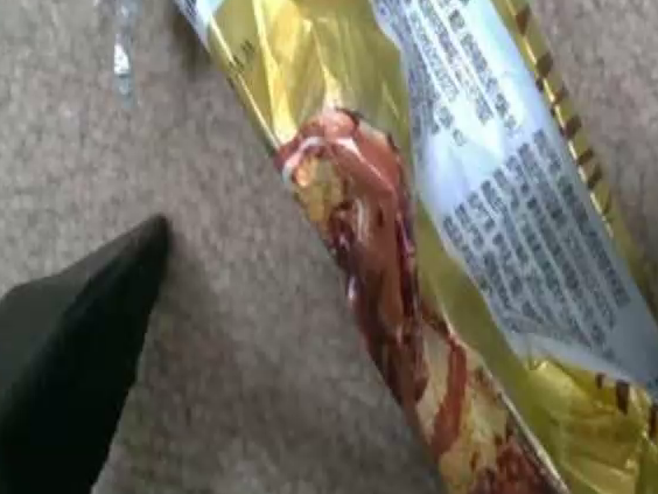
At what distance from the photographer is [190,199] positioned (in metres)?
0.122

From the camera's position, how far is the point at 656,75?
0.124 m

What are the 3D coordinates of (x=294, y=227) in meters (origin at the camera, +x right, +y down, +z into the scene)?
(-0.007, -0.003, 0.122)

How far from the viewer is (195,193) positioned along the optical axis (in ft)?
0.402

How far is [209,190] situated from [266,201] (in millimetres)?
12

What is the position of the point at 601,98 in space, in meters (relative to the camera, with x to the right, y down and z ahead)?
(0.061, -0.025, 0.124)

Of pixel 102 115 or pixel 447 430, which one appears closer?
pixel 447 430

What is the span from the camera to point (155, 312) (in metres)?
0.119

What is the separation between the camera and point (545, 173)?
0.335 feet

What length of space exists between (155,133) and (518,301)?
0.258 feet

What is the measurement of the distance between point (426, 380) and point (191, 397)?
49mm

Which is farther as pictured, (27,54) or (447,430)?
(27,54)

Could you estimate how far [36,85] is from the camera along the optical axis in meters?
0.125

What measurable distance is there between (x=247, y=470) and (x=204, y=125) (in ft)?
0.178

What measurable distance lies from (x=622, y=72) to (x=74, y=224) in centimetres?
12.2

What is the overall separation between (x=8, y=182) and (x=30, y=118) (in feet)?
0.036

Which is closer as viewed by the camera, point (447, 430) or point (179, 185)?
point (447, 430)

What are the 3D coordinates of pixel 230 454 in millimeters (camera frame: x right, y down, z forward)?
(-19, 31, 115)

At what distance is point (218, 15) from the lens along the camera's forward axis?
0.096 meters

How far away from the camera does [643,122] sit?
0.123m

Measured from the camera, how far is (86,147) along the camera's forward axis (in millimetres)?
123
